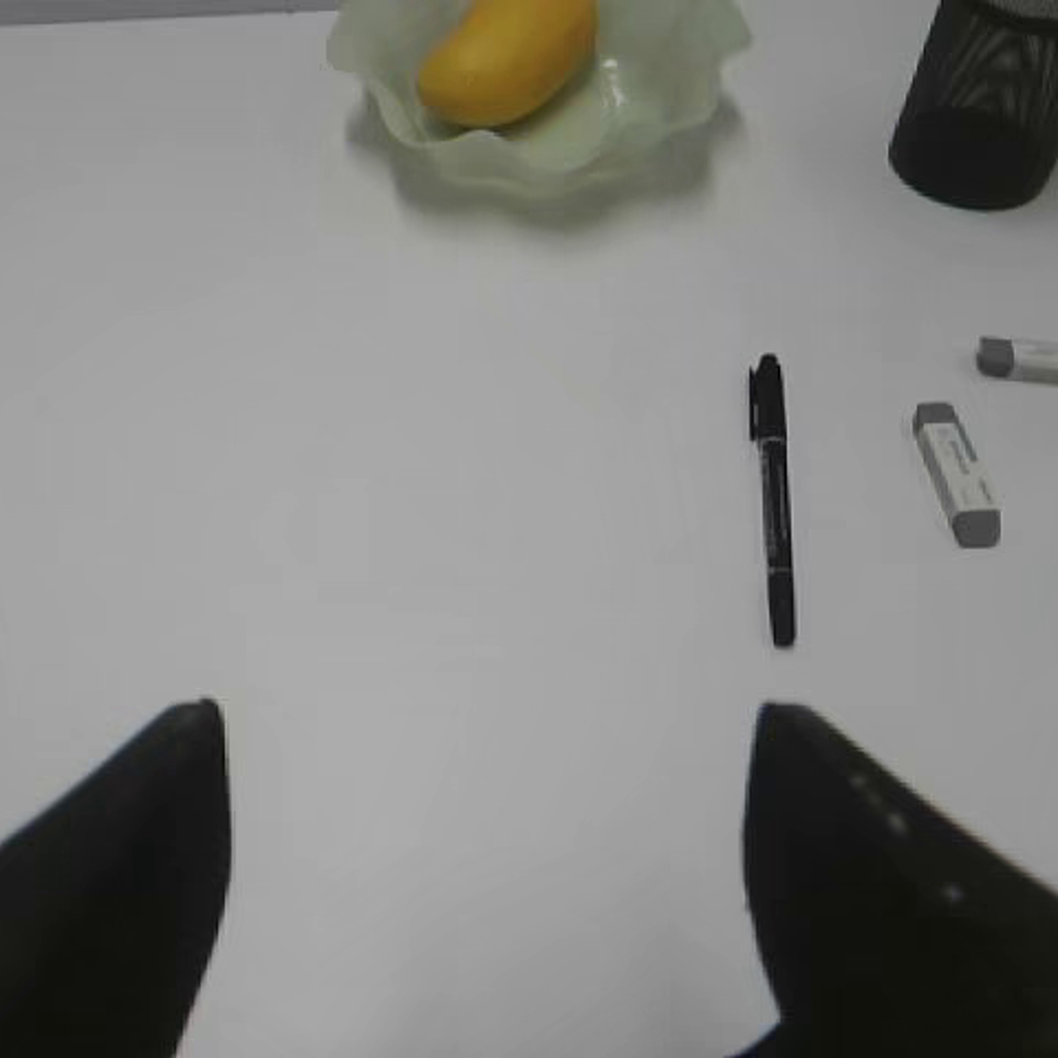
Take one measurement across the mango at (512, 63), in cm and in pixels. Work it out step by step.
Physical size ≈ 8.9 cm
Endpoints: (424, 63), (585, 63)
Size in the image = 585 − 424 = 161 px
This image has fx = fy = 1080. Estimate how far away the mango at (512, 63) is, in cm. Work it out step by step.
Depth = focal length × physical size ÷ size in the image = 1080 × 8.9 ÷ 161 = 59.7 cm
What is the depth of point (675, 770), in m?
0.363
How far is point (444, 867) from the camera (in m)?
0.343
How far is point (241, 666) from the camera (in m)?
0.387
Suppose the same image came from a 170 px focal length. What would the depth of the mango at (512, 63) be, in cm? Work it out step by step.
Depth = focal length × physical size ÷ size in the image = 170 × 8.9 ÷ 161 = 9.4 cm
